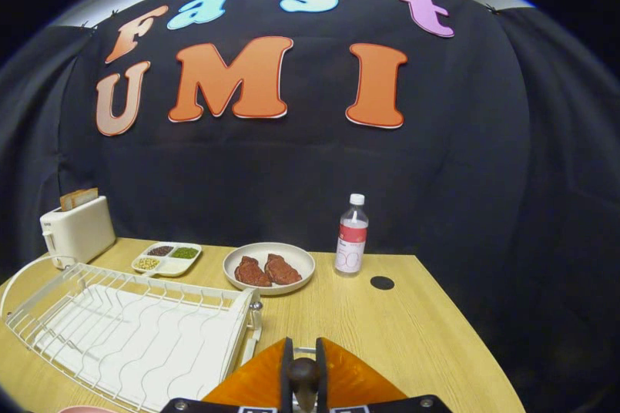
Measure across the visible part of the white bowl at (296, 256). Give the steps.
True span: about 19.3 cm
Edges: (223, 268), (314, 268)
Span in pixels = 314 - 223 = 91 px
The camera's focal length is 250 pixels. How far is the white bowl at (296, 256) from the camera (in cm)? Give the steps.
Depth = focal length * true span / span in pixels = 250 * 19.3 / 91 = 53.0 cm
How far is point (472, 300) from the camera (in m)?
0.704
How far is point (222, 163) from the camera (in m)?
0.612
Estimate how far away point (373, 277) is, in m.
0.514
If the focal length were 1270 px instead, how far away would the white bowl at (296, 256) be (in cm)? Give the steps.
Depth = focal length * true span / span in pixels = 1270 * 19.3 / 91 = 269.4 cm
